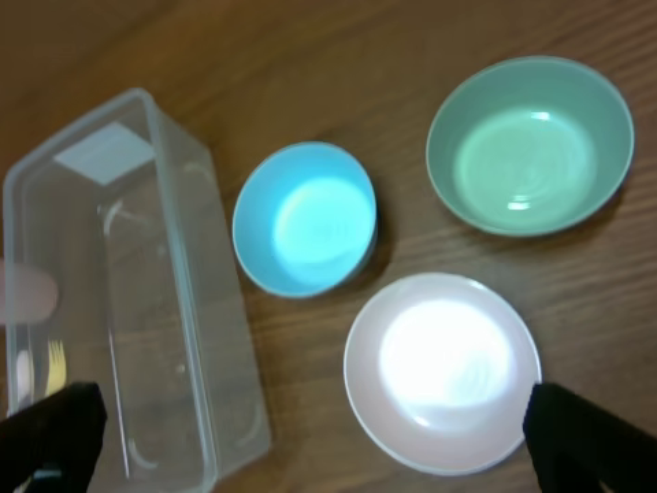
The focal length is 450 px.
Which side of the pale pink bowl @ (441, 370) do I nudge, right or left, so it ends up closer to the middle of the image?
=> right
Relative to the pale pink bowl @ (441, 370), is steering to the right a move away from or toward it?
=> toward
